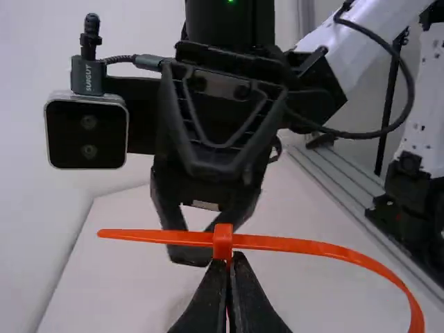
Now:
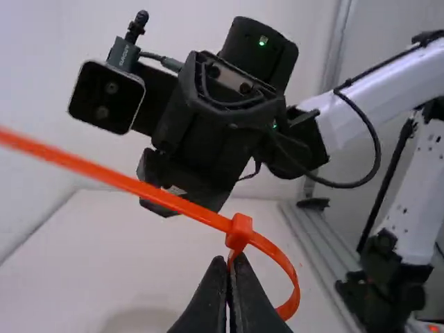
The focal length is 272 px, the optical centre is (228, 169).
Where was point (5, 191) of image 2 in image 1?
[30, 224]
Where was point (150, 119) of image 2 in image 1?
moved
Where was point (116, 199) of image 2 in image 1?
[133, 196]
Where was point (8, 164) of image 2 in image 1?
[22, 199]
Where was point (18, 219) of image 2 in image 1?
[52, 245]
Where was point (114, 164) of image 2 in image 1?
hidden
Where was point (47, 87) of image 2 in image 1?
[25, 112]
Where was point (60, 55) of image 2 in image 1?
[23, 73]
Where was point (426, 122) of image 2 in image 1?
[425, 29]
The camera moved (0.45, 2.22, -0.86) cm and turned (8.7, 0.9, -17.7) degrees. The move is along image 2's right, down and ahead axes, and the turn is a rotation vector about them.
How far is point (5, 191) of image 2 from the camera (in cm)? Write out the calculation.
Match in image 1: (30, 224)
Lens distortion: small
Without the rotation = (30, 224) rotated by (-8.7, -0.9, 17.7) degrees = (4, 202)
Shift in y = 202 - 191 = 11 px
Pixels from centre = 202 - 169 = 33 px
Depth = (focal length · move down - pixels from centre · move ahead) / shift = (272 · 2.22 - 33 · (-0.86)) / 11 = (603.84 - (-28.38)) / 11 = 632.22 / 11 = 57.5 cm
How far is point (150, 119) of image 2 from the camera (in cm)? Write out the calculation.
Match in image 1: it moved, so can't triangulate
Estimated depth ≈ 20.0 cm
